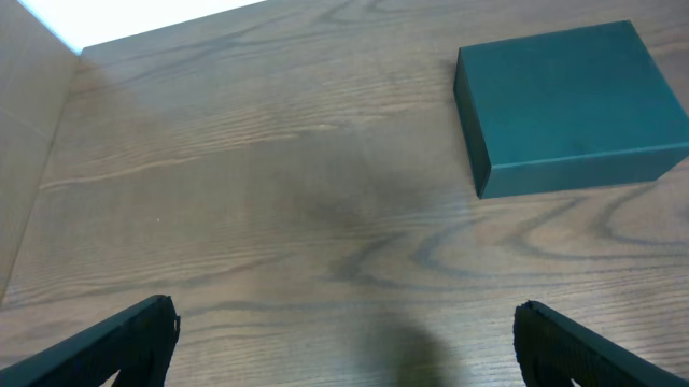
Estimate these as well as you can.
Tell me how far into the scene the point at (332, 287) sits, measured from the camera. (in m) 0.423 meters
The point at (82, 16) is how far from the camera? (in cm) 67.9 centimeters
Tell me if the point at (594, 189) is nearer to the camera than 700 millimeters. yes
